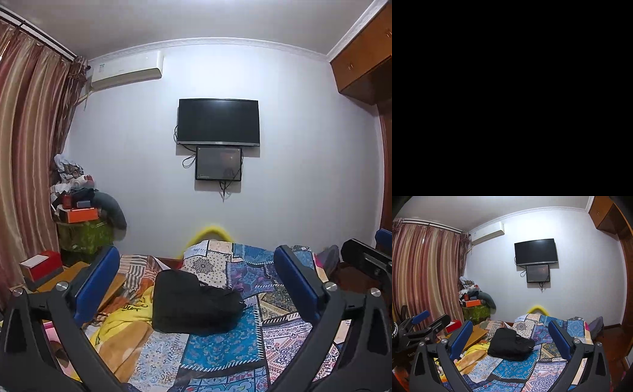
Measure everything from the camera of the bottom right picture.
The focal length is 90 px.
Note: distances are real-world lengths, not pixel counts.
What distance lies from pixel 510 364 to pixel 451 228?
2.583 metres

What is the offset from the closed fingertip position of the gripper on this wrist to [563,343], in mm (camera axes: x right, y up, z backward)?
(55, -13, 54)

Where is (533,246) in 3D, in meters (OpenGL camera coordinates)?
(0.398, 0.818, -1.365)

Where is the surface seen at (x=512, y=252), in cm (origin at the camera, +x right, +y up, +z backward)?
(5.3, 79.1, -158.8)

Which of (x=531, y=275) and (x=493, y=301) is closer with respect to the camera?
(x=531, y=275)

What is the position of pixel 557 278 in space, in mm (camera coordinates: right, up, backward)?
(792, 275, -1358)

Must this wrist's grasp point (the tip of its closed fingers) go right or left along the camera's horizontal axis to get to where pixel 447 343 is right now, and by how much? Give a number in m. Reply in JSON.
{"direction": "left", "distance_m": 0.061}

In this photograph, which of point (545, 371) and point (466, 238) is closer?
point (545, 371)

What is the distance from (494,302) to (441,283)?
3.744 feet

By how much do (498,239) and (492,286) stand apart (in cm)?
97.9

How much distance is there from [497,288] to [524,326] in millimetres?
1184

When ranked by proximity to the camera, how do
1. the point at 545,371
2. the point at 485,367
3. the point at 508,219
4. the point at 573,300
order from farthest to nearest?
the point at 508,219, the point at 573,300, the point at 485,367, the point at 545,371

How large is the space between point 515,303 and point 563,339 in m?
1.656

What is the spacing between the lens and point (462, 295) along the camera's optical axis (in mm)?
1729

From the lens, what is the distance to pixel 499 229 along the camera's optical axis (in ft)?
4.815

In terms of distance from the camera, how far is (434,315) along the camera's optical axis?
1208 mm

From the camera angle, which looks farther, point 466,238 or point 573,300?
point 466,238

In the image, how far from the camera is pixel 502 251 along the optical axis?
5.446 feet

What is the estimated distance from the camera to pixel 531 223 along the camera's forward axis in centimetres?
132.4

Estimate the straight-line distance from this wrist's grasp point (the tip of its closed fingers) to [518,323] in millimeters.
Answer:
722

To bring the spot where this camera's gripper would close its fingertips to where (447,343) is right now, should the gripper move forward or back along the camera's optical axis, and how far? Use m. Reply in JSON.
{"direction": "back", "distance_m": 0.064}

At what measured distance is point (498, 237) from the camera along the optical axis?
1.642 m

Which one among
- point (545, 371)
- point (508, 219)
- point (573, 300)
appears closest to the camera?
point (545, 371)

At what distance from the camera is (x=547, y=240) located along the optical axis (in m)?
1.248

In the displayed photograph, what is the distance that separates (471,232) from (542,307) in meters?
2.437

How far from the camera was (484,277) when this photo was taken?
191.2cm

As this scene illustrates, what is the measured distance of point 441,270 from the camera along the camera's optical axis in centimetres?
140.6
